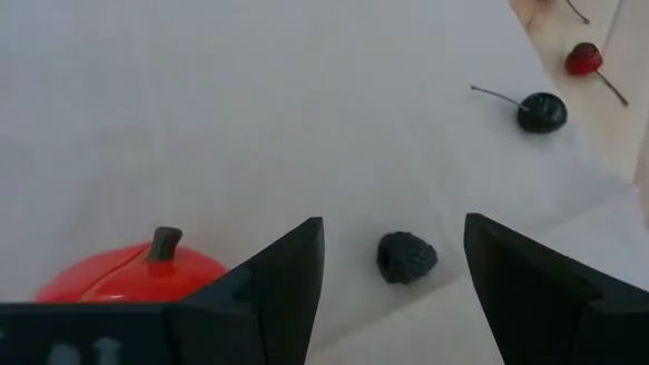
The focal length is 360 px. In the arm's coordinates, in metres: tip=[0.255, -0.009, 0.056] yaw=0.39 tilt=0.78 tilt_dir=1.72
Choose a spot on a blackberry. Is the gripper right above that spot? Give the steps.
Blackberry: at (406, 256)
Going straight down, the gripper lands at: (350, 262)
Gap right in the picture ≈ 0.024 m
Gap up in the picture ≈ 0.002 m
Picture right, in the arm's axes = (cos(yaw), sin(yaw)) = (cos(0.39), sin(0.39)) = (0.925, 0.380)
Picture up, in the arm's axes = (-sin(yaw), cos(yaw)) = (-0.380, 0.925)
Move = gap right * picture right + gap up * picture up = 0.024 * (0.925, 0.380) + 0.002 * (-0.380, 0.925) = (0.021, 0.011) m
Target = tip + move = (0.255, -0.009) + (0.021, 0.011) = (0.276, 0.002) m
Length of the move = sqrt(0.021^2 + 0.011^2) = 0.024 m
Lined up (within 0.02 m)? 0.024 >= 0.02, so no
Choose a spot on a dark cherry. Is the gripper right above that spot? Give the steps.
Dark cherry: at (543, 111)
Going straight down, the gripper lands at: (350, 262)
Gap right in the picture ≈ 0.104 m
Gap up in the picture ≈ 0.083 m
Picture right, in the arm's axes = (cos(yaw), sin(yaw)) = (cos(0.39), sin(0.39)) = (0.925, 0.380)
Picture up, in the arm's axes = (-sin(yaw), cos(yaw)) = (-0.380, 0.925)
Move = gap right * picture right + gap up * picture up = 0.104 * (0.925, 0.380) + 0.083 * (-0.380, 0.925) = (0.065, 0.116) m
Target = tip + move = (0.255, -0.009) + (0.065, 0.116) = (0.320, 0.107) m
Length of the move = sqrt(0.065^2 + 0.116^2) = 0.133 m
Lined up (within 0.02 m)? 0.133 >= 0.02, so no
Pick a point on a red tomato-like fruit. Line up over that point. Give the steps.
Red tomato-like fruit: at (127, 276)
Going straight down, the gripper lands at: (350, 262)
Gap right in the picture ≈ -0.080 m
Gap up in the picture ≈ -0.013 m
Picture right, in the arm's axes = (cos(yaw), sin(yaw)) = (cos(0.39), sin(0.39)) = (0.925, 0.380)
Picture up, in the arm's axes = (-sin(yaw), cos(yaw)) = (-0.380, 0.925)
Move = gap right * picture right + gap up * picture up = -0.080 * (0.925, 0.380) + (-0.013) * (-0.380, 0.925) = (-0.069, -0.042) m
Target = tip + move = (0.255, -0.009) + (-0.069, -0.042) = (0.186, -0.051) m
Length of the move = sqrt((-0.069)^2 + (-0.042)^2) = 0.081 m
Already lined up (within 0.02 m)? 0.081 >= 0.02, so no
